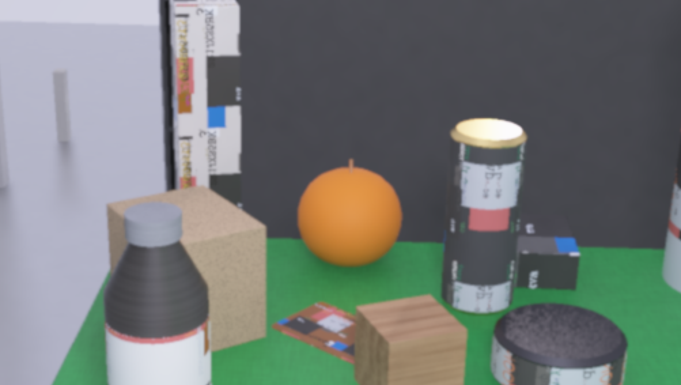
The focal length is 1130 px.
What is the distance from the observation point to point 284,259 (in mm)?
899

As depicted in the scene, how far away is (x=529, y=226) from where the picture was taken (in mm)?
895

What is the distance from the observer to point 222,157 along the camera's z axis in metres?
0.830

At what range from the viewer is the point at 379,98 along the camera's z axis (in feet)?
4.083

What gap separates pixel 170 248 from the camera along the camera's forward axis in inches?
23.19

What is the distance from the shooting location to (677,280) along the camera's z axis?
85.9cm

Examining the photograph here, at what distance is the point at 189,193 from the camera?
2.615 ft

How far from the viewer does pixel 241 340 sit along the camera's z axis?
0.764 metres

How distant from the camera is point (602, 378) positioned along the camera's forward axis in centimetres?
69.1

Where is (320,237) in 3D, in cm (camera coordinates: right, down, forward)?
(-1.6, 3.4, 85.5)
